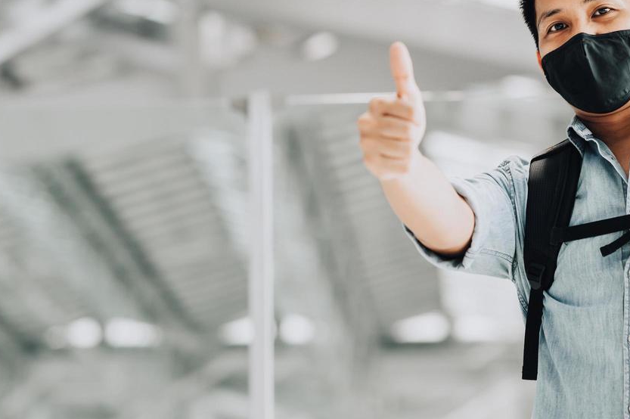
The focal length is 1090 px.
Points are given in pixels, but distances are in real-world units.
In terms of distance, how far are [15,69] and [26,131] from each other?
35.0 ft

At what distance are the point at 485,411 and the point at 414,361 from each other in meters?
4.50

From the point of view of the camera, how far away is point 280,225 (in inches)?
117

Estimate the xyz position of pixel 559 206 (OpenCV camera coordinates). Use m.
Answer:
(0.40, -0.01, 1.78)

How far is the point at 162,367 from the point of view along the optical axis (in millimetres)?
8170

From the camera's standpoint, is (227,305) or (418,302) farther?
(418,302)

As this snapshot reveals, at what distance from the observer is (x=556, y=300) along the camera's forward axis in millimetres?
1758

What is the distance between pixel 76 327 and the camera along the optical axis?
23.0ft

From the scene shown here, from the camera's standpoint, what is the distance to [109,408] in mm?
9239

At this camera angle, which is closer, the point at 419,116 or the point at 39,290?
the point at 419,116

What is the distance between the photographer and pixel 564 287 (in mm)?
1747

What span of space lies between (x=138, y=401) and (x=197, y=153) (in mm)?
5281

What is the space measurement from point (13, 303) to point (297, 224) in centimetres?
354

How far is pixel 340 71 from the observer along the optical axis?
948cm

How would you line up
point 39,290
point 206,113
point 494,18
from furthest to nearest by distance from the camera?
point 494,18, point 39,290, point 206,113

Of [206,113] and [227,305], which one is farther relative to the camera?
[227,305]

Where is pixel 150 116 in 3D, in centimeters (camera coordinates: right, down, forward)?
(-45, -25, 303)

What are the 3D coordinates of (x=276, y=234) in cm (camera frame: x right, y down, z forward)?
(-10, 7, 287)

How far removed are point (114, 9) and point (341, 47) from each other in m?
3.23

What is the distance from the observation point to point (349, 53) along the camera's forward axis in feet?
31.1

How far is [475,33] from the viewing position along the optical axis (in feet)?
27.8

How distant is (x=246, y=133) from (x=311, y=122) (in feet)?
0.55

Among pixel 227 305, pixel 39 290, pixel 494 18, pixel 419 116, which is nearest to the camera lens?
pixel 419 116
